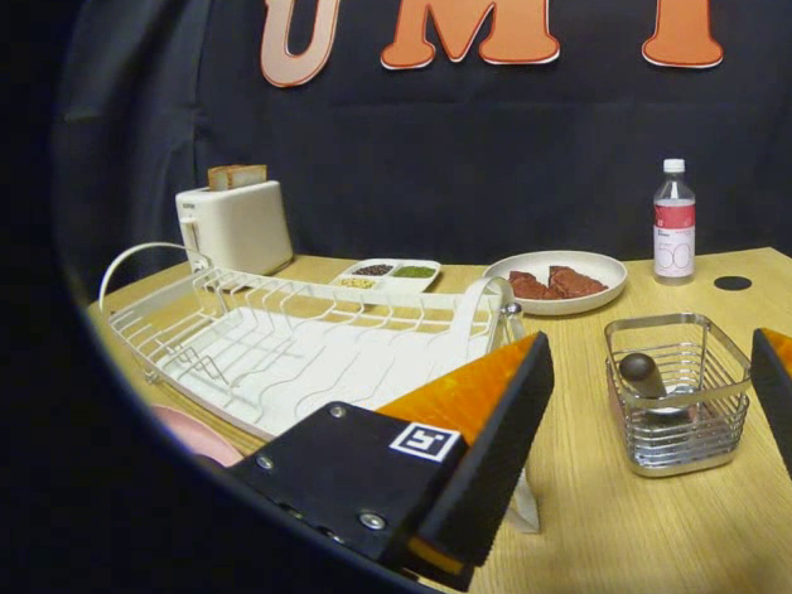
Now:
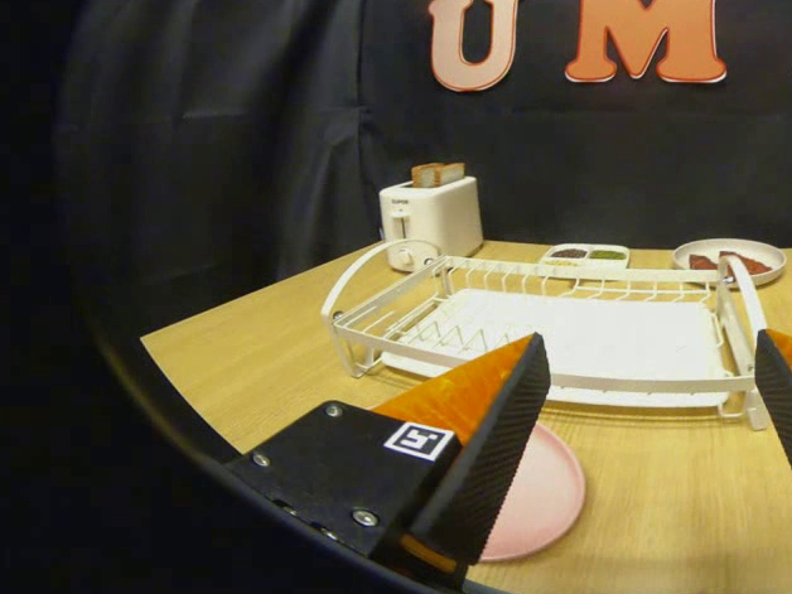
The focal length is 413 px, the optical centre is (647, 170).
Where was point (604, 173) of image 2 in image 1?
[420, 176]
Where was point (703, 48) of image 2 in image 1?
[533, 25]
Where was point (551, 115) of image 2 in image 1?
[369, 109]
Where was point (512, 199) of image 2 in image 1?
[329, 207]
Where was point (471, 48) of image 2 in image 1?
[295, 38]
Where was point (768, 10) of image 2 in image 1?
out of view
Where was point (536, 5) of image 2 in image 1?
out of view
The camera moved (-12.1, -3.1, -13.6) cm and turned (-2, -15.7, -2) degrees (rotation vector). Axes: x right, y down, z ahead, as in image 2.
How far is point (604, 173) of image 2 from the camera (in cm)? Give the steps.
In image 1: (420, 176)
Lens distortion: too large to triangulate
Depth: about 88.8 cm
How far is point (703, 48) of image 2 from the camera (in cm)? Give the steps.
In image 1: (533, 25)
Lens distortion: too large to triangulate
Depth: about 82.8 cm
